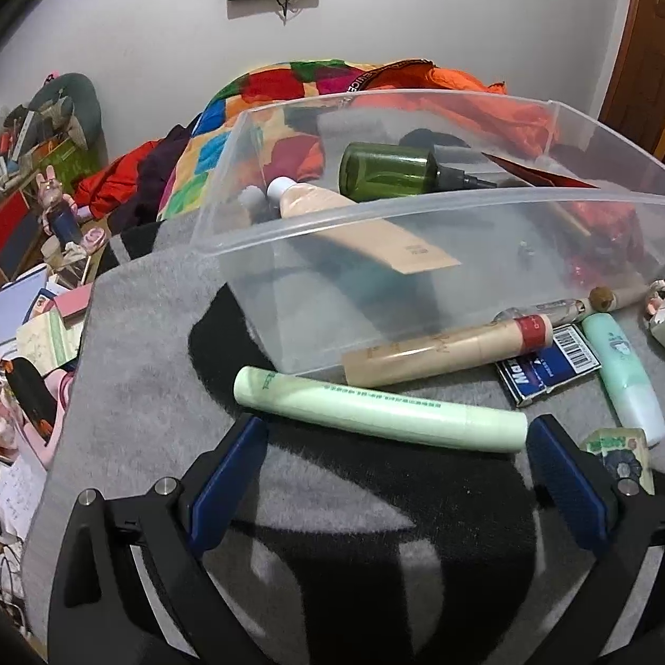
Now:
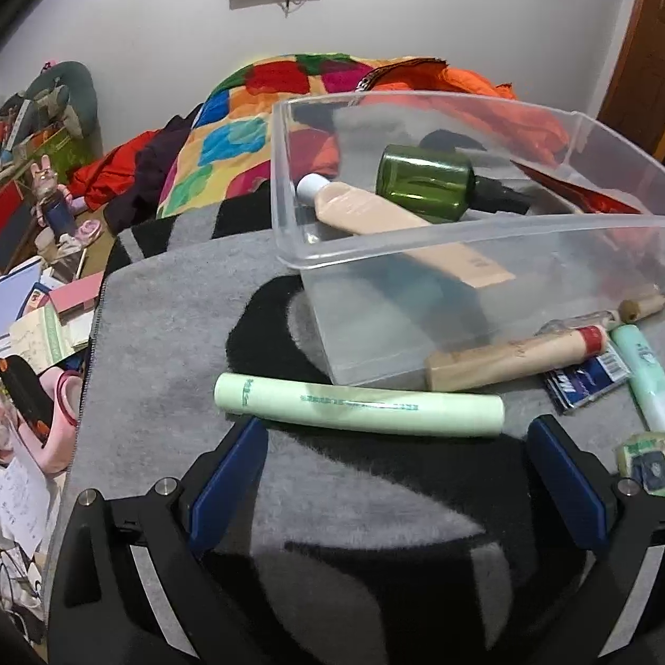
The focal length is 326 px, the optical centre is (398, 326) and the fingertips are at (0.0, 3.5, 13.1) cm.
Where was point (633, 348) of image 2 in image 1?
[604, 338]
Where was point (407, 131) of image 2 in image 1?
[386, 131]
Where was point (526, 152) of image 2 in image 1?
[513, 148]
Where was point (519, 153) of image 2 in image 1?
[505, 149]
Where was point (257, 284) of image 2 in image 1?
[222, 281]
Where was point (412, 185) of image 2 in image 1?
[377, 183]
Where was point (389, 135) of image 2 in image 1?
[370, 137]
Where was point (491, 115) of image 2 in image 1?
[478, 113]
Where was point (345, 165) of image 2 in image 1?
[328, 169]
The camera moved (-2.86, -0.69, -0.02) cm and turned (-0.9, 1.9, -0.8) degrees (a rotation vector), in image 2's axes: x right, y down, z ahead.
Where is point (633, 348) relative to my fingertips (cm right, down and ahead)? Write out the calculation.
In image 1: (604, 338)
Lens distortion: too large to triangulate
Depth by eye ~ 13.7 cm
Right of the camera ~ 12.3 cm
Down from the camera ~ 1.1 cm
From the fingertips = (right, down, depth) - fingertips = (12.3, 1.1, 13.7) - (0.0, 3.5, 13.1) = (12.3, -2.4, 0.6) cm
Between the fingers? no
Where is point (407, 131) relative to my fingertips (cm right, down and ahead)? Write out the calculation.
In image 1: (386, 131)
Lens distortion: too large to triangulate
Depth by eye ~ 19.4 cm
Right of the camera ~ 0.6 cm
Down from the camera ~ -13.3 cm
From the fingertips = (right, down, depth) - fingertips = (0.6, -13.3, 19.4) - (0.0, 3.5, 13.1) = (0.6, -16.8, 6.3) cm
Between the fingers? no
